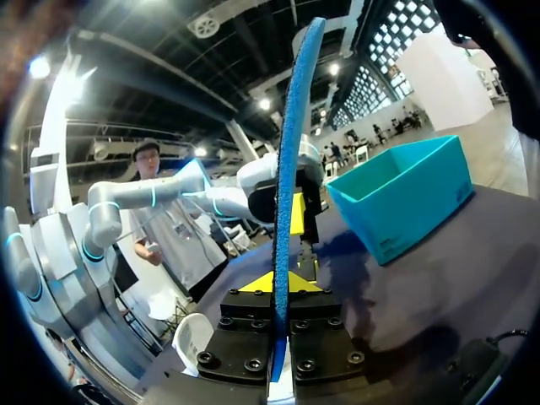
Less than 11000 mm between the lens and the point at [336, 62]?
yes

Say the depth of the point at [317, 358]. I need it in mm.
About 46 mm.

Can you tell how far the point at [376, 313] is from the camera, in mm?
Roughly 196 mm.

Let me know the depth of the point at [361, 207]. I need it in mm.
I'd estimate 263 mm.

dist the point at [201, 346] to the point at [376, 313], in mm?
Around 233 mm, point to point.

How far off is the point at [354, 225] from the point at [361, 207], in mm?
roughly 137 mm

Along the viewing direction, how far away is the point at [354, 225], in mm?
Around 387 mm.

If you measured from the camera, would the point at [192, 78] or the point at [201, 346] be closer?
Pretty sure it's the point at [201, 346].

